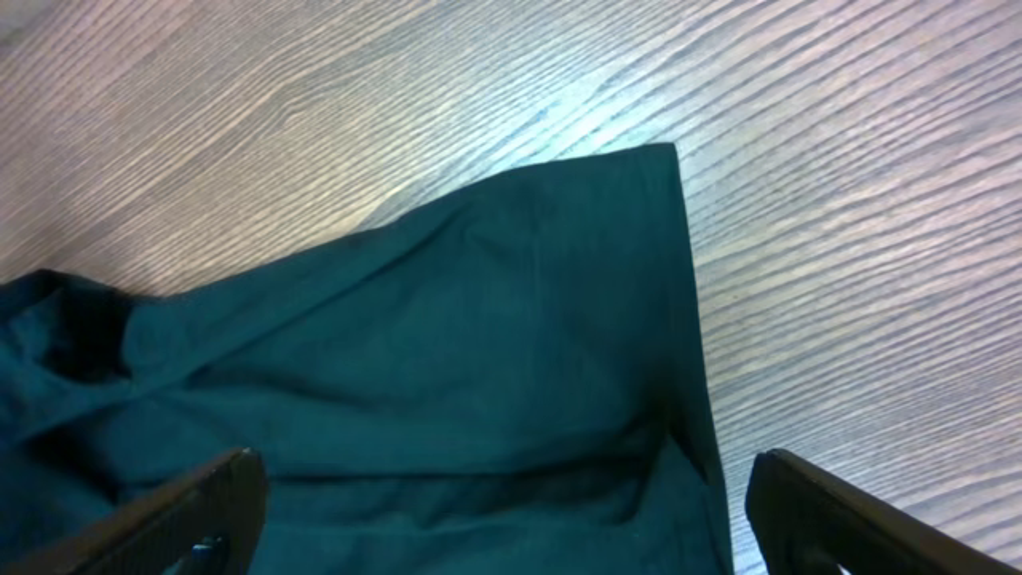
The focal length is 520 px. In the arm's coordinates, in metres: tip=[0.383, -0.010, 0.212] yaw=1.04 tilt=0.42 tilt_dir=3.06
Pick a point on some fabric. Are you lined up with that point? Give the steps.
Fabric: at (449, 364)
Spot straight below the gripper: (577, 326)
Error right in the image ≈ -0.080 m
Error up in the image ≈ -0.028 m
Image right, in the arm's axes = (cos(yaw), sin(yaw)) = (cos(1.04), sin(1.04)) = (0.506, 0.862)
Image up, in the arm's axes = (-sin(yaw), cos(yaw)) = (-0.862, 0.506)
Move = error right × image right + error up × image up = -0.080 × (0.506, 0.862) + (-0.028) × (-0.862, 0.506) = (-0.016, -0.083) m
Goal = tip + move = (0.383, -0.010) + (-0.016, -0.083) = (0.367, -0.093) m
Distance to move = √((-0.016)² + (-0.083)²) = 0.085 m
Lined up (within 0.02 m)? 0.085 ≥ 0.02, so no
